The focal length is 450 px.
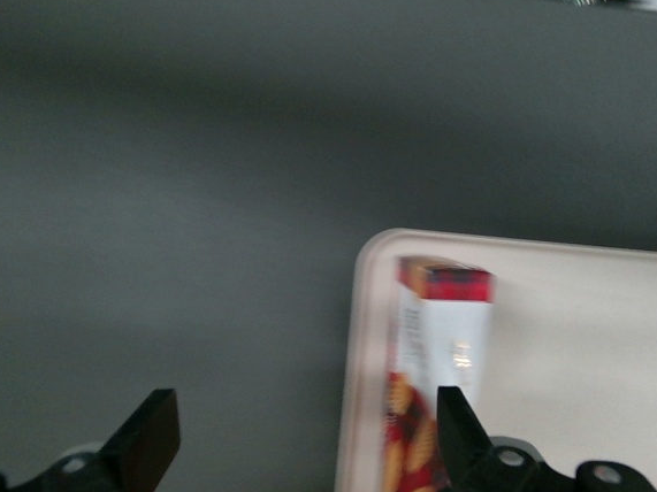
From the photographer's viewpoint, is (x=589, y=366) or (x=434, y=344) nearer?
(x=434, y=344)

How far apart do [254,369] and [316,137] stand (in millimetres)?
191

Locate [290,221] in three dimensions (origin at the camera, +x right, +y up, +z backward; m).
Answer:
(-0.030, 0.019, -0.354)

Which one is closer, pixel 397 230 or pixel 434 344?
pixel 434 344

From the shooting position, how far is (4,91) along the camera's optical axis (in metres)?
0.36

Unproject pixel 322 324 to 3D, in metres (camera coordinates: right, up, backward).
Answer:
(-0.004, -0.063, -0.354)

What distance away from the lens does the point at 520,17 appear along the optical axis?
34.5cm

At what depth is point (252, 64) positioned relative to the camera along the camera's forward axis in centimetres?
35.3

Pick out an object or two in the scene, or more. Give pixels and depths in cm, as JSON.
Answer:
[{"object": "box", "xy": [443, 358], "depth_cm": 26.5}]

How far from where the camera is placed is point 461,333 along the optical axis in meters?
0.26

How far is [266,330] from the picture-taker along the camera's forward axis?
1.166 ft

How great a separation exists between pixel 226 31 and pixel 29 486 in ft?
1.10

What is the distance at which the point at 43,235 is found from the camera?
0.36 m

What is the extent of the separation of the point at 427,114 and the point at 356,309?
0.538 ft

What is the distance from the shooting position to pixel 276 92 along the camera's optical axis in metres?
0.35

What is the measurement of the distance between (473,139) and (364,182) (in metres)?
0.09

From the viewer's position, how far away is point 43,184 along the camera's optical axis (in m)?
0.36
